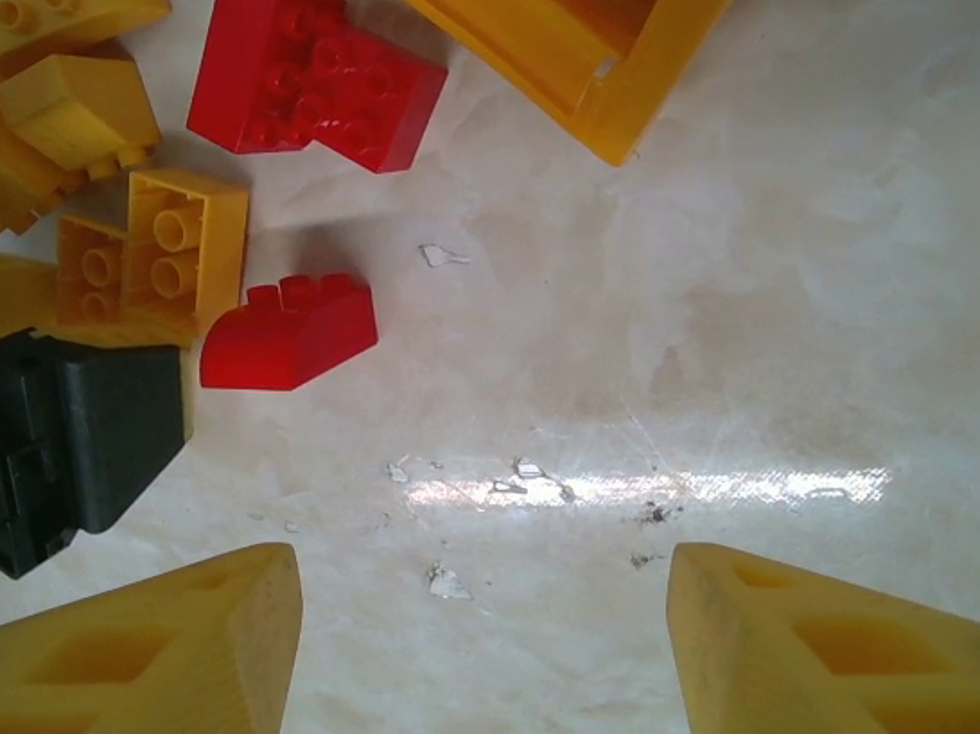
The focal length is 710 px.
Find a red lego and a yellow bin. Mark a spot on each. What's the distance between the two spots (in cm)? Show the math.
Red lego: pixel (302, 325), depth ≈ 19.4 cm
Yellow bin: pixel (593, 43), depth ≈ 14.3 cm
Offset across the image ≈ 9.3 cm
Depth offset = 19.4 - 14.3 = 5.1 cm
Straight-line distance = sqrt(offset across the image^2 + depth offset^2) = sqrt(9.3^2 + 5.1^2) = 10.6 cm
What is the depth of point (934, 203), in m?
0.165
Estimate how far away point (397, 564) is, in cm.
25.1
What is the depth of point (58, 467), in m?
0.189
